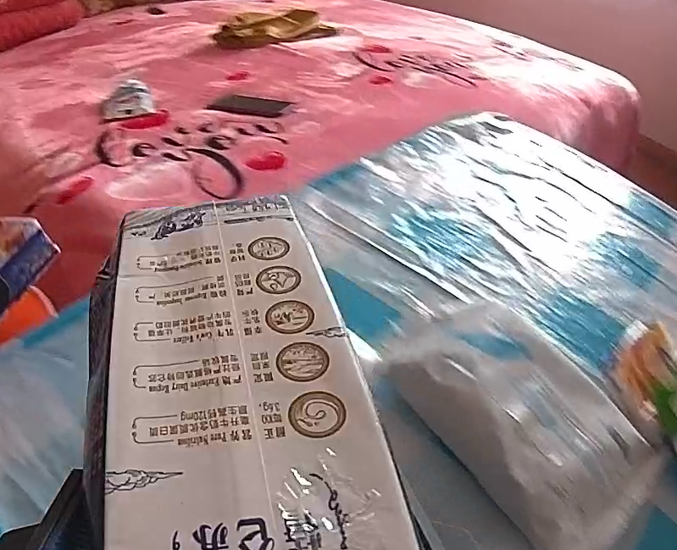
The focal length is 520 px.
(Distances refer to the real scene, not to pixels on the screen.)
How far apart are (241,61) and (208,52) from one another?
0.15 m

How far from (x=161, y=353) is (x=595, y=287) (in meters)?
0.32

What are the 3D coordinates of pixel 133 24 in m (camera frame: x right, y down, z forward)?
(-0.601, -0.818, 1.430)

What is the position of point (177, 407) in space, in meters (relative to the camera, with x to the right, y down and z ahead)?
(-0.031, 0.025, 0.094)

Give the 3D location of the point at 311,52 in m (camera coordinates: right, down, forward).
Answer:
(-0.043, -0.498, 1.093)

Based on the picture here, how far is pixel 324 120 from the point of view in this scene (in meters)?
0.77

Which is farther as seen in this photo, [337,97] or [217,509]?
[337,97]

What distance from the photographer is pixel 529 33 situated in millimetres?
2463

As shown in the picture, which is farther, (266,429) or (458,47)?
(458,47)

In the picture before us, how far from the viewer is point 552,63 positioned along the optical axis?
4.412 ft

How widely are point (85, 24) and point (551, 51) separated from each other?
1.58m

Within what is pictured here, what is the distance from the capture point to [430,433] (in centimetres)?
22.8

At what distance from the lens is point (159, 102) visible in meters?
0.84

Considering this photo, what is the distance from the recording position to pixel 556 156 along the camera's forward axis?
490mm

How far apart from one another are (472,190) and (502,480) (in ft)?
0.86

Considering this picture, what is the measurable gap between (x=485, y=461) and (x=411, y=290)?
12.3 centimetres

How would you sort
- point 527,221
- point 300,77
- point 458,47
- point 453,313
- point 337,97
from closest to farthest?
point 453,313 < point 527,221 < point 337,97 < point 300,77 < point 458,47

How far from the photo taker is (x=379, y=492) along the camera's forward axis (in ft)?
0.28

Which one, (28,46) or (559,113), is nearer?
(559,113)

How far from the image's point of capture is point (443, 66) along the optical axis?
1.07 meters

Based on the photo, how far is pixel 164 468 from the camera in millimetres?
84

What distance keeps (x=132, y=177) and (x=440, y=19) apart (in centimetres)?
153.4

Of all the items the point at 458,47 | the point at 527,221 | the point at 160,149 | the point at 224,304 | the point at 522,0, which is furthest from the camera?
the point at 522,0
